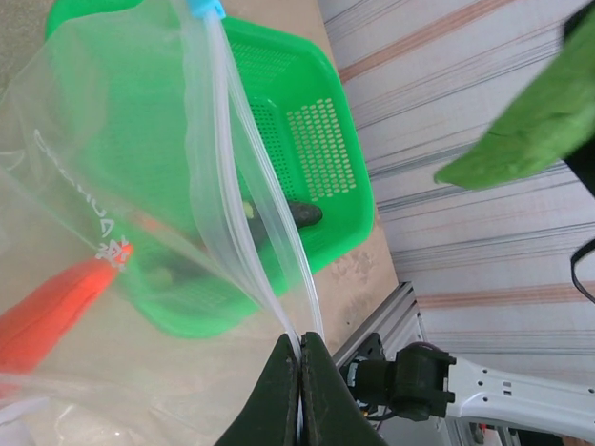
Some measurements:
Prompt: I need to know which of the spot at (227, 20) and the spot at (556, 342) is farther from the camera. Format: JSON
Response: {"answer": "spot at (556, 342)"}

Prompt: Which lies at a shorter distance from the camera: the spot at (385, 16) or the spot at (92, 83)? Format: JSON
Response: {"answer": "spot at (92, 83)"}

Prompt: How far is the spot at (510, 94) from me, looking through this camera? In m, please. Format: JSON
Response: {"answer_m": 0.643}

